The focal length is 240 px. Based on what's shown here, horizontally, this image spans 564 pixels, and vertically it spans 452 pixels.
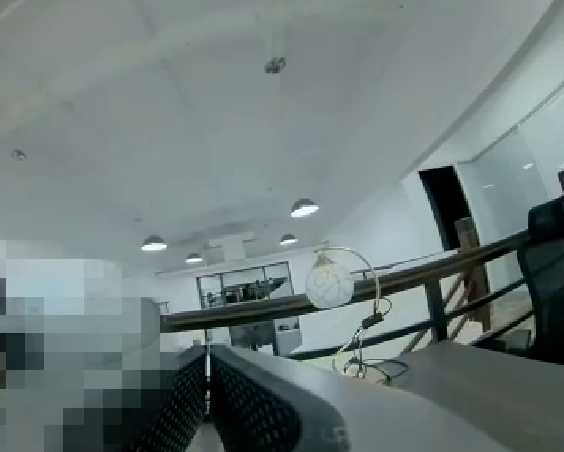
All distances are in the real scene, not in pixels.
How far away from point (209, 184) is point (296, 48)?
2.781 m

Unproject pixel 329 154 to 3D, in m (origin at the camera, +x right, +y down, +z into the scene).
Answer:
(0.934, -1.359, 4.628)

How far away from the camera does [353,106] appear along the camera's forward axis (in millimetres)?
3759

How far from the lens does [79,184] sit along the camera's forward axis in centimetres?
313.7

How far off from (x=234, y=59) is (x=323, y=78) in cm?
127.7

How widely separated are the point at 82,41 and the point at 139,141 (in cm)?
163.0

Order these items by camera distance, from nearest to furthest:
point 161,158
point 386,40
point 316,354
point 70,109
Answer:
point 316,354 → point 70,109 → point 386,40 → point 161,158

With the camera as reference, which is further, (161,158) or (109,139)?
(161,158)

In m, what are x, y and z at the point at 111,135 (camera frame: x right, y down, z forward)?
(-2.342, -1.356, 2.697)

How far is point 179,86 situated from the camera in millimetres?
2558

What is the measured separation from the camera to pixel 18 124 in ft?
5.787

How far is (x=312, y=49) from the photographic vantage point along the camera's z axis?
270.7cm

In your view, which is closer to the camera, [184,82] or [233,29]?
[233,29]

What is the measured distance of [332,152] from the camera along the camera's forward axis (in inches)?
181.63

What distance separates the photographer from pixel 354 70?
10.292 feet

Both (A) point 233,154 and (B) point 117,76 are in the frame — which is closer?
(B) point 117,76

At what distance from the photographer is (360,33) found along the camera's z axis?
264.0 centimetres

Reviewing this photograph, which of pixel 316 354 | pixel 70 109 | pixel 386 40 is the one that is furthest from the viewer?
pixel 386 40

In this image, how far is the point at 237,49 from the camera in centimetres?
243.2

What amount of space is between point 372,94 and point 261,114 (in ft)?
5.457

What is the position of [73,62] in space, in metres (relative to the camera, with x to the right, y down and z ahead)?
(-2.143, -1.903, 1.672)

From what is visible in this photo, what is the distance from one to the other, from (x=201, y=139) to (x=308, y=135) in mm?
1807

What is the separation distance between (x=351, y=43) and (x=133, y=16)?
2579 millimetres
